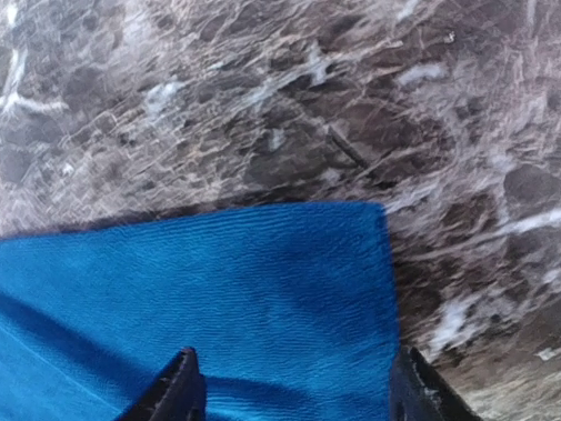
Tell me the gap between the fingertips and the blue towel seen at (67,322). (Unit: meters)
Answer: 0.117 m, roughly.
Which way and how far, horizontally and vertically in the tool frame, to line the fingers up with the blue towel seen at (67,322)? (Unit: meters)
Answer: Move the gripper 0.105 m left and 0.036 m down.
